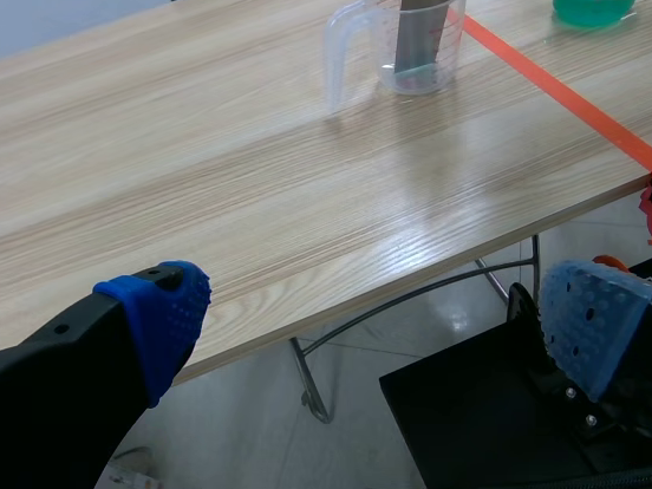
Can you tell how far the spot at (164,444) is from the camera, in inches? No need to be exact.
41 inches.
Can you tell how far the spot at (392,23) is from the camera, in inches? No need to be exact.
15 inches.
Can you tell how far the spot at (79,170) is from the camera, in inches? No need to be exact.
18 inches.
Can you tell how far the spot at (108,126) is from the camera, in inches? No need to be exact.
20 inches.
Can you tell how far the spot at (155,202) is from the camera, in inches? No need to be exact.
16 inches.
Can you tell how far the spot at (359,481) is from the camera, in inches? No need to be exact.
36 inches.
